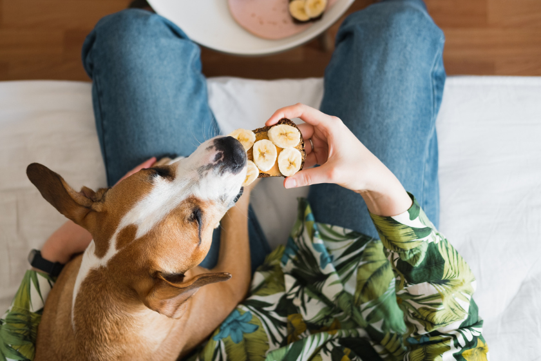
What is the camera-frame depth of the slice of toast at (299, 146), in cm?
68.0
